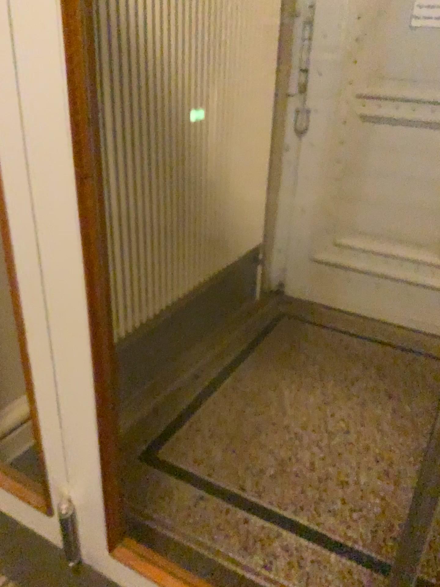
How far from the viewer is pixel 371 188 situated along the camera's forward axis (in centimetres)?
282

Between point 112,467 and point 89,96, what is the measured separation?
0.72m

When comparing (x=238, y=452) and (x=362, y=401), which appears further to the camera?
(x=362, y=401)

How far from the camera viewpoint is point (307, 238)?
10.1 feet

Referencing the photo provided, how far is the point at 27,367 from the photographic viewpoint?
102 centimetres

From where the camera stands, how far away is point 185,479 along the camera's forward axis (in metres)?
1.83

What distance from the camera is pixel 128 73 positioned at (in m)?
1.61

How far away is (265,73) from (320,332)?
1436mm

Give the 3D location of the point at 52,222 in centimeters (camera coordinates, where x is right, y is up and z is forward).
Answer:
(-27, 11, 81)

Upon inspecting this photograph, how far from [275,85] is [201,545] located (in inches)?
87.0

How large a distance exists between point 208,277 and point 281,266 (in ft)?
2.59

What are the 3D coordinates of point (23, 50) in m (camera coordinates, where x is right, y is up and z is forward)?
(-0.28, 0.34, 0.72)

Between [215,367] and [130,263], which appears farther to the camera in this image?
[215,367]

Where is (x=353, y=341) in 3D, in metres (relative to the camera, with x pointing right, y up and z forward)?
(0.75, -0.31, 2.80)

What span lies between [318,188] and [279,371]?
116 cm

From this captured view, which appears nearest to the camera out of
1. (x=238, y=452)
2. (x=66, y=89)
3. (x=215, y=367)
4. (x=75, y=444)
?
(x=66, y=89)

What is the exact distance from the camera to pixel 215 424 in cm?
211

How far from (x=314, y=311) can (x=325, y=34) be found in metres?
1.55

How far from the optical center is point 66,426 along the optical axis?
40.0 inches

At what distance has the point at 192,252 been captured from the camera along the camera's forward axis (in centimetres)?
230

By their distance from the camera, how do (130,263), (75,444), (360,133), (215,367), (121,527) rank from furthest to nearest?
(360,133) → (215,367) → (130,263) → (121,527) → (75,444)

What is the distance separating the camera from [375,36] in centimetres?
255

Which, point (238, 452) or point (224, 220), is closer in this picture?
point (238, 452)
